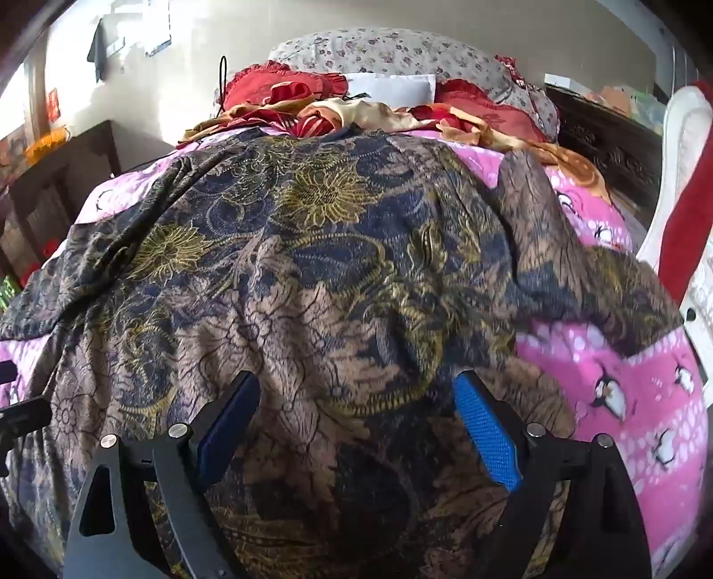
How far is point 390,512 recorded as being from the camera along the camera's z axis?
0.093 metres

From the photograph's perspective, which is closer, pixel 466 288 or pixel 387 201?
pixel 466 288

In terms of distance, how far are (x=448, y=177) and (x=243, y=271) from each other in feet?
0.603

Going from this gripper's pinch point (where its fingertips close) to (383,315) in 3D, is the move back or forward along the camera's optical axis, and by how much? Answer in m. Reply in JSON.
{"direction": "forward", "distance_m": 0.029}

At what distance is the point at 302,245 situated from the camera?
201 mm

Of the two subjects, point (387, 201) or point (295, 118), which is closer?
point (387, 201)

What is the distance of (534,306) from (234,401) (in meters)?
0.156

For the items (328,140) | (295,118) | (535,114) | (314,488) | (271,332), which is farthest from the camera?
(535,114)

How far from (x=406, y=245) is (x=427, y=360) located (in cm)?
9.0

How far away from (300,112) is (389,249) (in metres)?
0.339

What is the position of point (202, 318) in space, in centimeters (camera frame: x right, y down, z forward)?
(-10.8, 1.4, 16.9)

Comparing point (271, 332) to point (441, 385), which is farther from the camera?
point (271, 332)

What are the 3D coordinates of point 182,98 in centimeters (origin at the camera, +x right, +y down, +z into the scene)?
(-90.2, -103.2, 90.5)

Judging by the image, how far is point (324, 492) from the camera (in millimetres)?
100

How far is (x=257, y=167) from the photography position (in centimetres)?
26.4

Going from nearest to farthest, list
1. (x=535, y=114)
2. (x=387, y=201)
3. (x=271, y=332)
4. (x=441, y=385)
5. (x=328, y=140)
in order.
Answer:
(x=441, y=385)
(x=271, y=332)
(x=387, y=201)
(x=328, y=140)
(x=535, y=114)

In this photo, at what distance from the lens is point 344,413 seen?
0.124 metres

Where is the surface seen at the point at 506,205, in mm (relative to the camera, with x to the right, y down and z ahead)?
(115, -72, 181)

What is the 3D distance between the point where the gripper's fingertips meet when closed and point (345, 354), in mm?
19

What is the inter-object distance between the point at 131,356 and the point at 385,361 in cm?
18.0

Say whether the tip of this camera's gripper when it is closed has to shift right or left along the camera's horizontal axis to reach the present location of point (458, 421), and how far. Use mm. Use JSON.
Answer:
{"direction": "right", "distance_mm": 48}

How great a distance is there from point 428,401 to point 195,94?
1.573 meters

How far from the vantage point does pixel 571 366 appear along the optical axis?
0.146 meters

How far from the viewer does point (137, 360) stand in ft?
0.471

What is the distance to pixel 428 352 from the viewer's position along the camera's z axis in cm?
14.1

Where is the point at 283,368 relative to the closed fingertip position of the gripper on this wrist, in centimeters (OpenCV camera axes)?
(-4.2, 0.1, 1.3)

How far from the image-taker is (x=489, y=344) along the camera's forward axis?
0.459ft
